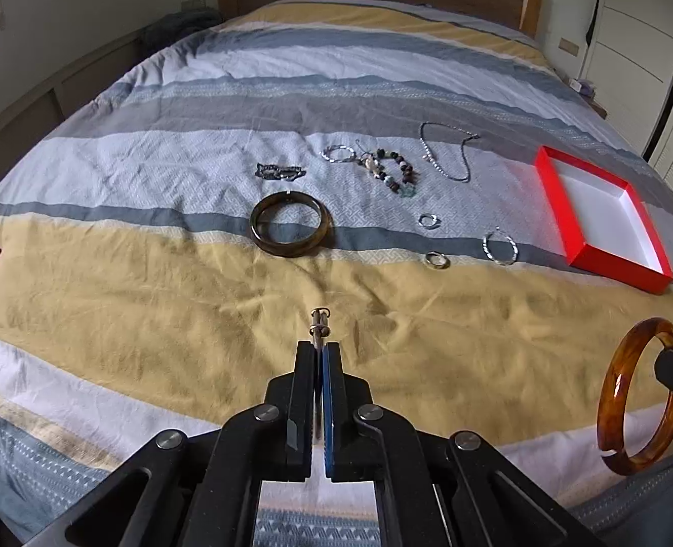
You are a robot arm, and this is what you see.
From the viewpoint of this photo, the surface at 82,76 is 865mm away.
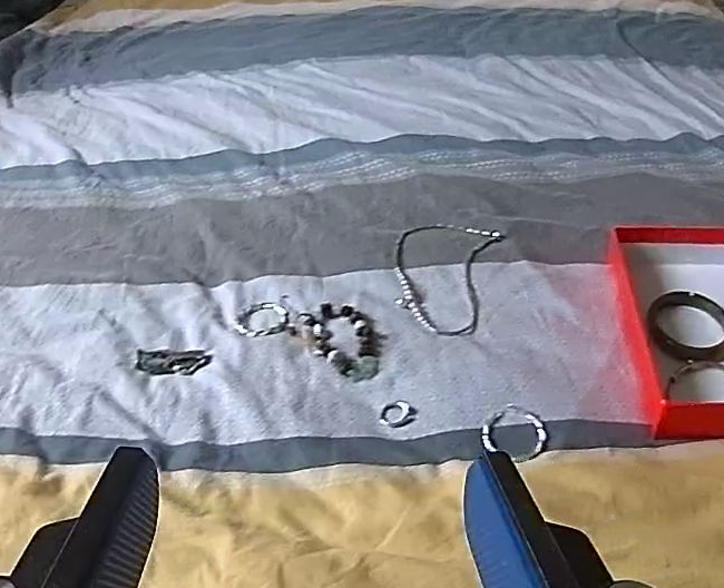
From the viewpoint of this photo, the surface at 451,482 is 403mm away.
